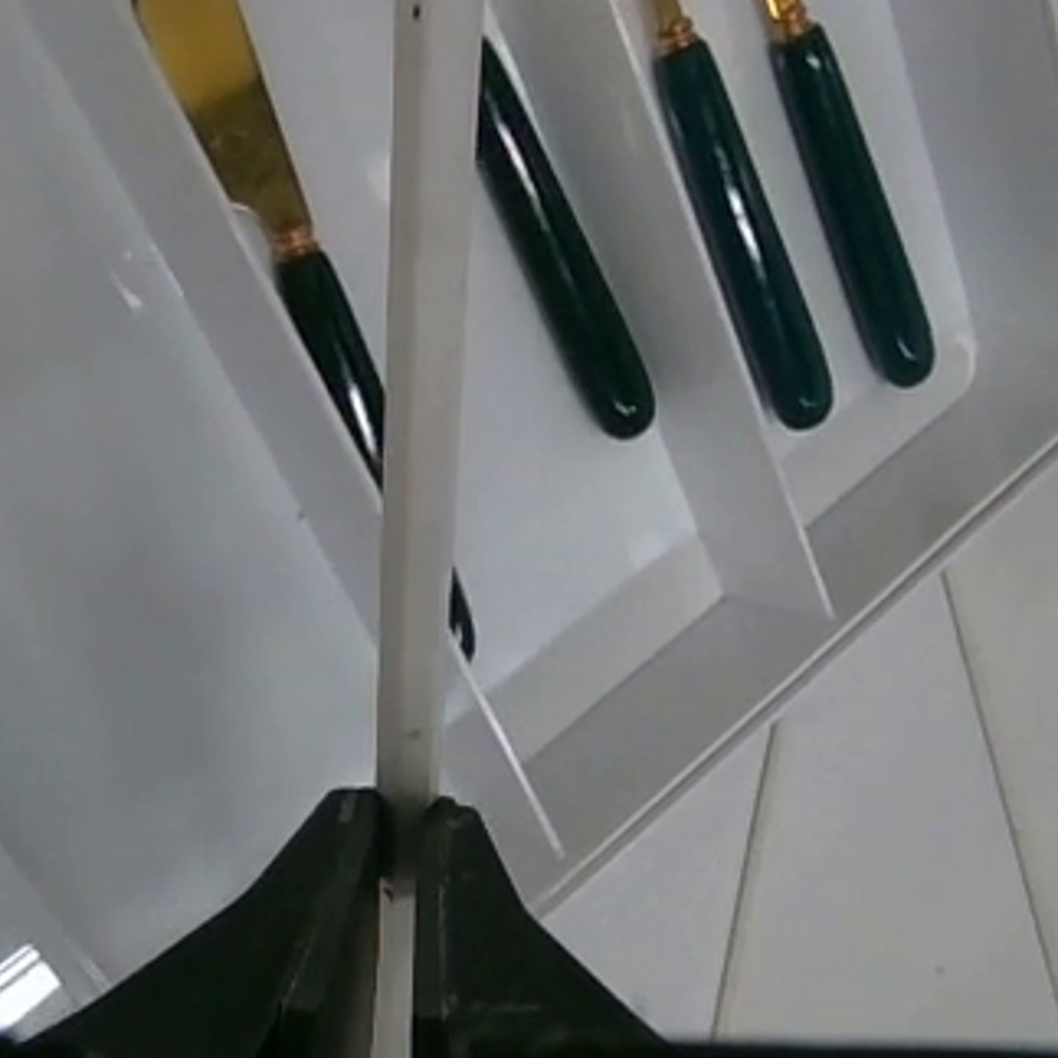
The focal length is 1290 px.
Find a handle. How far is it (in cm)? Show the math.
Position in the image: (850, 194)
Opposite edges: (797, 34), (914, 385)
Size in pixels = sqrt((914 - 797)^2 + (385 - 34)^2) = 370 px
Physical size ≈ 8.1 cm
Depth = focal length * physical size / size in pixels = 1290 * 8.1 / 370 = 28.2 cm
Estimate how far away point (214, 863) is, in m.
0.239
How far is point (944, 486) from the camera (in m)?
0.296
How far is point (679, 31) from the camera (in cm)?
25.0
